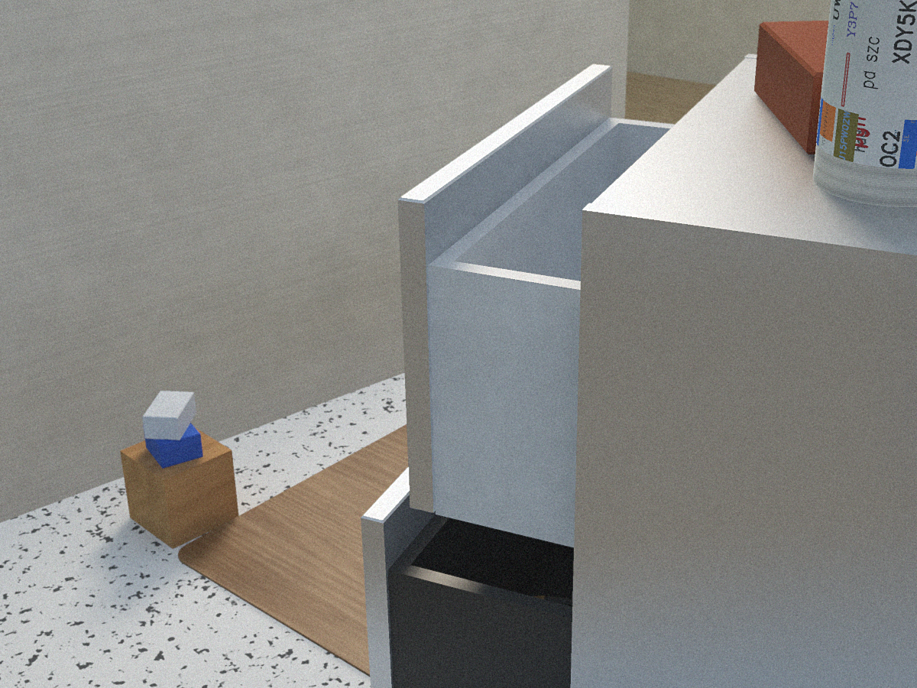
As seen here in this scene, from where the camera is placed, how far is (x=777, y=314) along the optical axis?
0.480 meters

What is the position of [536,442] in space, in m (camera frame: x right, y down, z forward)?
(0.033, 0.042, 0.564)

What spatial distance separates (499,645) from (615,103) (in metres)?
0.905

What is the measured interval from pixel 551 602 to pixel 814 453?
0.532 feet

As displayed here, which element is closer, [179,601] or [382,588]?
[382,588]

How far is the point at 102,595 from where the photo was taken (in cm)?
83.7

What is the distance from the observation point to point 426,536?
65.6 centimetres

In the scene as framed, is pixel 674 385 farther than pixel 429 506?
No

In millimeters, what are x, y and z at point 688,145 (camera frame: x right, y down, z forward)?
(98, -85, 566)

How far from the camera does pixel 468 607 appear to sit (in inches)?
24.37

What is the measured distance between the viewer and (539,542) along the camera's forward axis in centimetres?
81.4

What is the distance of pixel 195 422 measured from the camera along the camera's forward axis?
3.971 ft

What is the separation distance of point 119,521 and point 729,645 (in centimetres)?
50.1

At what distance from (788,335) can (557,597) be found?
35.3 centimetres

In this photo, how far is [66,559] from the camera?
0.873 meters

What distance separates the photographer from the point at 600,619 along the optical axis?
57.2cm

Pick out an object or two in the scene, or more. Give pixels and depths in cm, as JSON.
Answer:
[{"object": "block", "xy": [180, 491], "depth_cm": 87.1}]

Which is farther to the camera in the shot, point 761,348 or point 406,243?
point 406,243
